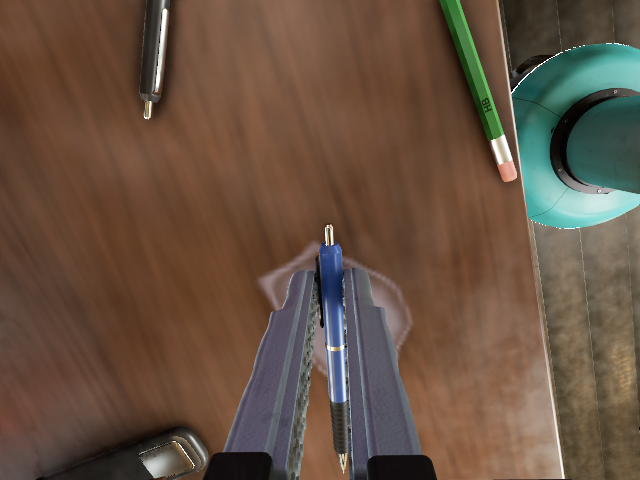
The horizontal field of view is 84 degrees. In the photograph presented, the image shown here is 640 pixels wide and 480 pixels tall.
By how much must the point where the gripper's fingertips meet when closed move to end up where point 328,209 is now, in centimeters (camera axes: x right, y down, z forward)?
(0.0, -3.8, 3.1)

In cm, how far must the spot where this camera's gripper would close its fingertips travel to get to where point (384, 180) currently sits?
6.6

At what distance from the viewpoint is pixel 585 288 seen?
117.4 cm

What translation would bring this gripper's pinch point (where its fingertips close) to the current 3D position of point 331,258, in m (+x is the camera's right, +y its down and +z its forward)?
(0.000, -0.014, -0.015)

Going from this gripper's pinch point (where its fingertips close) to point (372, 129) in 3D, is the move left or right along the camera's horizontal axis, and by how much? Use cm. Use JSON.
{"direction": "right", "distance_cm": 2.2}

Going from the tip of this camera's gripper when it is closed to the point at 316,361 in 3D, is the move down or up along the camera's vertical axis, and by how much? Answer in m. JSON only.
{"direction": "down", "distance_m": 0.056}

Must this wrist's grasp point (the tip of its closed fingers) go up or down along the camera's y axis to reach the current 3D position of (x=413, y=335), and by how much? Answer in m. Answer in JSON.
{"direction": "down", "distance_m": 0.037}

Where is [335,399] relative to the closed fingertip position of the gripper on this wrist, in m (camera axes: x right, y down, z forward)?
(0.003, 0.057, 0.008)

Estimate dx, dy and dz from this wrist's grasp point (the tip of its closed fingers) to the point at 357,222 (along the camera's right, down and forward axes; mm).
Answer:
(16, -31, 32)

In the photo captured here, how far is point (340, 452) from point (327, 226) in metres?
0.12

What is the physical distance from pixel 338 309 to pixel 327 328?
0.01 metres

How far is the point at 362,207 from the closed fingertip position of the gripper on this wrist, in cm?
5.3

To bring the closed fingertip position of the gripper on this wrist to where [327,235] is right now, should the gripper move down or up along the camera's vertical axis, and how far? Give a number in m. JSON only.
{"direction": "up", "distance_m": 0.023}

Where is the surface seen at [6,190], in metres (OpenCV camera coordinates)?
(-0.184, -0.029, 0.208)

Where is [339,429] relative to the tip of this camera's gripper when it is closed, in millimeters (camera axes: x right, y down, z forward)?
(5, 75, 14)

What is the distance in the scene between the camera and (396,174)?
0.624 feet

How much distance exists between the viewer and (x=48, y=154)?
0.20 meters

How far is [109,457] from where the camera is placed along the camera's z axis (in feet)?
0.83

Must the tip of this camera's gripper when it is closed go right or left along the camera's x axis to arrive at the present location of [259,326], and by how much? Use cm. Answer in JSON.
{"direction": "left", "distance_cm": 4.3}
